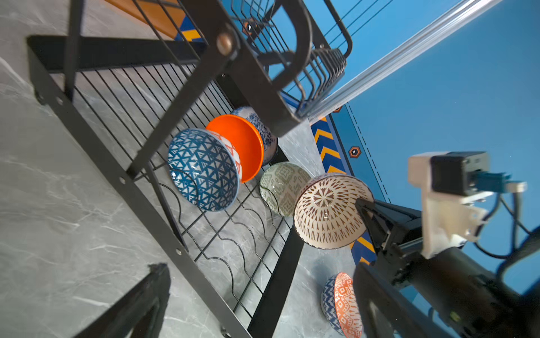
Retreating from the dish rack at (143, 89): gripper down or up in the image?
(A) down (B) up
-> A
right or left: which way should the dish rack at (143, 89) be moved, in this photo, to come into line with the gripper?
(A) right (B) left
-> A
In image terms, is the needed movement of the orange bowl at (233, 127) to the left or to the right to align it with the gripper?
(A) left (B) right
-> B
